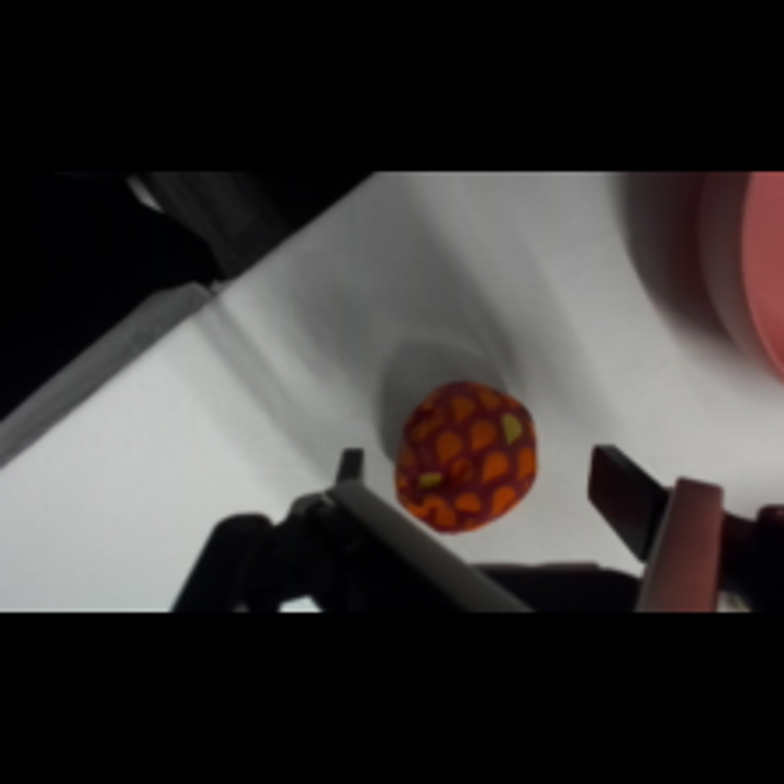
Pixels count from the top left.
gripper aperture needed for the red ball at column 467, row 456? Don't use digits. Two inches.
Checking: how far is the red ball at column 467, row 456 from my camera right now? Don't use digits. Seven inches.
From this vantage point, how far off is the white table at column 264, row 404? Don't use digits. Nine inches.
